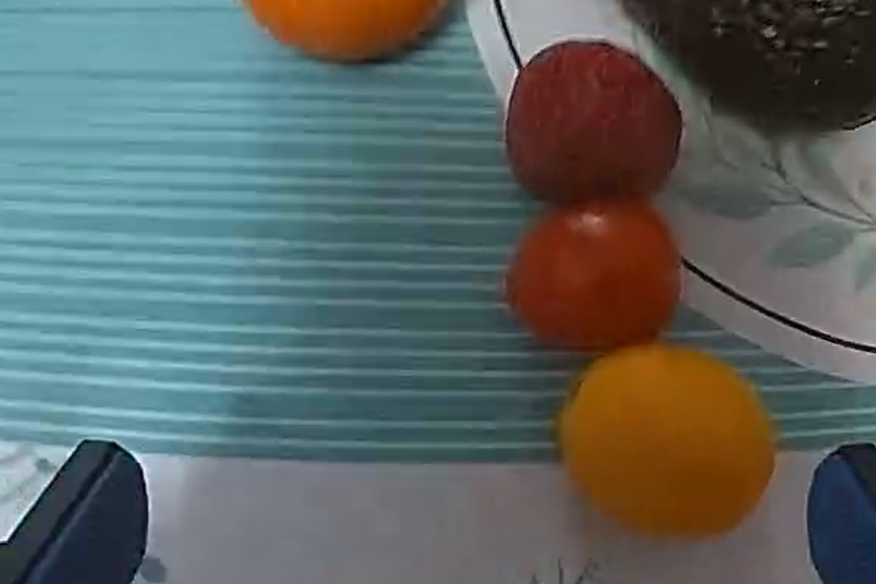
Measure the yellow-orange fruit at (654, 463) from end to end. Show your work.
True span ≈ 3.1 cm
Endpoints: (619, 526), (715, 358)
Span in the image = √((715 − 619)² + (526 − 358)²) = 193 px
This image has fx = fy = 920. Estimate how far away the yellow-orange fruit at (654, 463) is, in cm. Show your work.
Depth = focal length × true span / span in the image = 920 × 3.1 / 193 = 14.8 cm
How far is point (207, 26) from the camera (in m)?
0.189
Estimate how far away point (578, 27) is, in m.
0.199
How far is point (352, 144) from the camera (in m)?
0.182
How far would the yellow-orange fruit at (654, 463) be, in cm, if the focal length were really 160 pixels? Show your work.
Depth = focal length × true span / span in the image = 160 × 3.1 / 193 = 2.6 cm
